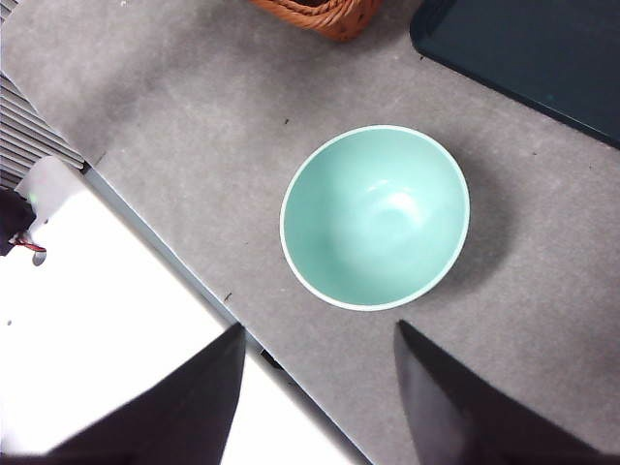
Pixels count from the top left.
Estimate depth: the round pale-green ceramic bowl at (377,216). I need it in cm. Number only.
32.3
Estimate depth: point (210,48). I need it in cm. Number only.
43.8
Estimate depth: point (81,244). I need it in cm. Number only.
42.5
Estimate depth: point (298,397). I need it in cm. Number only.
31.2
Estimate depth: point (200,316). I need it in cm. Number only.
35.6
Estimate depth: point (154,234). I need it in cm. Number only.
40.2
